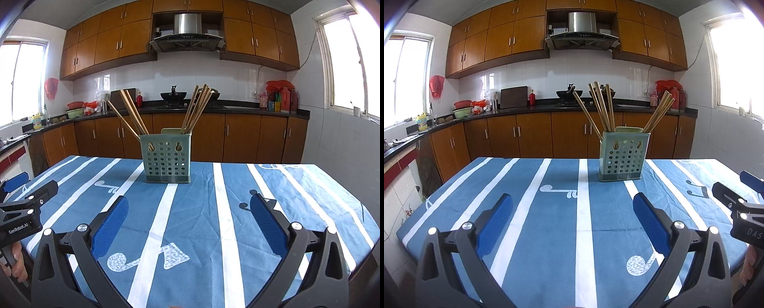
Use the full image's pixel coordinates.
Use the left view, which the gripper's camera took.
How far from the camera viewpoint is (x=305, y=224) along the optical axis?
21.2cm

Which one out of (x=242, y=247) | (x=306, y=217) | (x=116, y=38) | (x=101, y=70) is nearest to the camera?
(x=242, y=247)

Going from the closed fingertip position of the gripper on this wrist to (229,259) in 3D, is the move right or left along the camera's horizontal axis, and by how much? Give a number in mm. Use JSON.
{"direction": "right", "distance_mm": 60}

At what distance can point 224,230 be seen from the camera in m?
0.239

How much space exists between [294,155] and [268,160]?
391 millimetres

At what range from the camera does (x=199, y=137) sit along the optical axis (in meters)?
1.494

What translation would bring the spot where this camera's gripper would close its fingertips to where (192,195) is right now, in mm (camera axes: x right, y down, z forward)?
(4, 64, 214)

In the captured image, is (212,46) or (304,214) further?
(212,46)

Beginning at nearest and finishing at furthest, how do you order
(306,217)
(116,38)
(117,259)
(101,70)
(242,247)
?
(117,259) → (242,247) → (306,217) → (116,38) → (101,70)

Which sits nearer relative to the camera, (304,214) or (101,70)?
(304,214)

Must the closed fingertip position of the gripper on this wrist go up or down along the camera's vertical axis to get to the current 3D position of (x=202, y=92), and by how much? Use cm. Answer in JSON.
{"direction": "up", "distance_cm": 16.9}

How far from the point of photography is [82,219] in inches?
9.05

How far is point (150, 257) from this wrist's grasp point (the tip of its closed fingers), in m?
0.150

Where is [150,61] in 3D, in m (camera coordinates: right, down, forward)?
(-0.544, -1.291, 1.687)

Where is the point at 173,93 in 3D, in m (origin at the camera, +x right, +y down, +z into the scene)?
(-0.173, -0.638, 1.450)

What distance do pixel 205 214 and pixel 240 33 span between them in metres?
1.909

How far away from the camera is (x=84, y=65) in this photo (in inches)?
53.20

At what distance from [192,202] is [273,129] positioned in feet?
4.904

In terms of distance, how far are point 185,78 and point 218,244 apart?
6.416 ft

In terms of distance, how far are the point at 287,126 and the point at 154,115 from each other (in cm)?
149.2

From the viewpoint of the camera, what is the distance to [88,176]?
1.325 ft

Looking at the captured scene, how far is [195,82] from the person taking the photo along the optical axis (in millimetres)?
1795

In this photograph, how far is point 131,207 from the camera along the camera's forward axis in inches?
11.56

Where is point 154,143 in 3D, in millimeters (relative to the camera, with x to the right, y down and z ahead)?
(-87, -25, 352)

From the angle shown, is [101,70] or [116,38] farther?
[101,70]

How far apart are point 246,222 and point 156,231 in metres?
0.174

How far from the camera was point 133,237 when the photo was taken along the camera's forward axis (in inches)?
8.45
